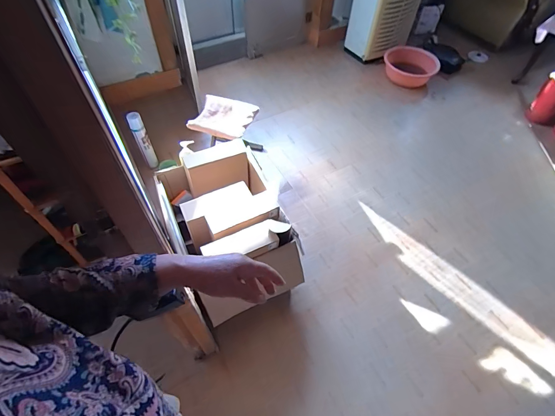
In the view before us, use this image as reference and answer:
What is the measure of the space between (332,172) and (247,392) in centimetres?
118.2

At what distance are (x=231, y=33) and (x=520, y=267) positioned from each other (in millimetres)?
2304

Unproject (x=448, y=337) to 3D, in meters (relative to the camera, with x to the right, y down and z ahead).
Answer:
(0.710, 0.536, 1.339)

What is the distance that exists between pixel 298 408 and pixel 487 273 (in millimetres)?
1088

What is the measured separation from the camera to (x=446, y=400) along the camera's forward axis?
1218 millimetres

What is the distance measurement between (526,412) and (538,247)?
785 mm

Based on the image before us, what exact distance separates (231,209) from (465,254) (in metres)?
1.198

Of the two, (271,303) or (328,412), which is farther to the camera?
(271,303)

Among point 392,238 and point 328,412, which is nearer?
point 328,412

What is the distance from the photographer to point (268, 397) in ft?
3.951

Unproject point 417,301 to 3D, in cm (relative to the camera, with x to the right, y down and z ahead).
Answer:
(61.6, 41.1, 142.0)

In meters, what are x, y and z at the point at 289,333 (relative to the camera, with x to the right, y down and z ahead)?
(0.050, 0.521, 1.336)

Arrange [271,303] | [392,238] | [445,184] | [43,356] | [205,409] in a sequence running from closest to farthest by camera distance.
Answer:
1. [43,356]
2. [205,409]
3. [271,303]
4. [392,238]
5. [445,184]

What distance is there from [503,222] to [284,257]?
1.280 m

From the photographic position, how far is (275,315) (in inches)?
53.69

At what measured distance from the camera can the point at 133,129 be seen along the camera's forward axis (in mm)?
1512

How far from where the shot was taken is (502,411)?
4.007ft

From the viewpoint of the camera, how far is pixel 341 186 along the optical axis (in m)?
1.785

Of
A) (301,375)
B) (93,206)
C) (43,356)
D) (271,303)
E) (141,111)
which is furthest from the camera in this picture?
(141,111)

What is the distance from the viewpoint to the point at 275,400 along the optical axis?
1.199 m

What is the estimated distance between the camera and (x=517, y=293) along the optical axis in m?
1.496

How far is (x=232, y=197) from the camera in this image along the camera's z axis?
1.206 metres

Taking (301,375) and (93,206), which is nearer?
(93,206)
